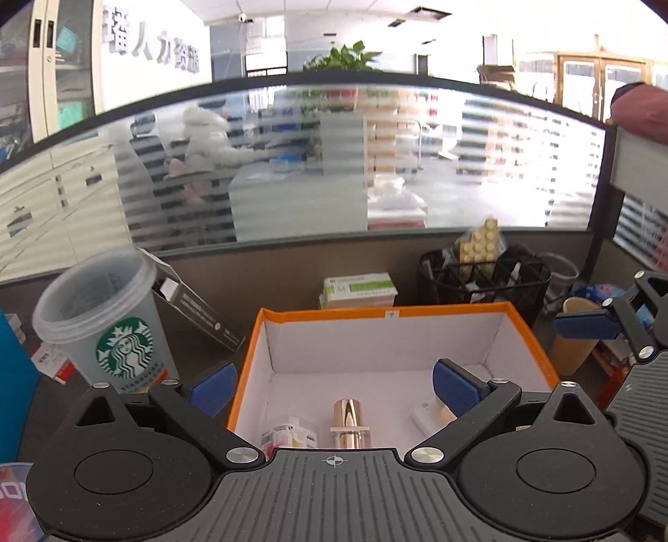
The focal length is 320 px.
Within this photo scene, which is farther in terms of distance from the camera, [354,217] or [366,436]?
[354,217]

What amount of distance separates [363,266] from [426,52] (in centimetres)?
541.1

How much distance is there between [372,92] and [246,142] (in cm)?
16.5

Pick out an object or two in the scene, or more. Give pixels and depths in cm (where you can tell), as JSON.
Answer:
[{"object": "small round container", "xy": [289, 432], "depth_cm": 25.9}, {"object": "gold bottle", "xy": [350, 422], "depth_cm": 28.9}, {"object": "mesh basket", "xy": [483, 278]}, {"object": "orange box", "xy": [521, 333], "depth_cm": 29.5}]

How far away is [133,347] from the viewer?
0.27 m

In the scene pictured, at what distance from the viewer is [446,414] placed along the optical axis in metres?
0.29

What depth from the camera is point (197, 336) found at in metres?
0.45

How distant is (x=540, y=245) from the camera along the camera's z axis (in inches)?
18.47

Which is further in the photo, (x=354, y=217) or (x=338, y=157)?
(x=354, y=217)

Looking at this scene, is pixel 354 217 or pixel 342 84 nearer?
pixel 342 84

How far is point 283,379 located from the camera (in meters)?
0.38

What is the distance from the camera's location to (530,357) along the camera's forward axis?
27.4 centimetres

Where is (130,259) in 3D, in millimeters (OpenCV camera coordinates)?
(-232, -16, 306)

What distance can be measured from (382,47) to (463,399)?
17.919ft

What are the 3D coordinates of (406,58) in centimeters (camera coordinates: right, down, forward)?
(118.5, -351.7, 425.0)

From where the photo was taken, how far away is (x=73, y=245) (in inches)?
14.79

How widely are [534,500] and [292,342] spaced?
32.9 centimetres

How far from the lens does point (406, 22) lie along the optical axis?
12.492ft
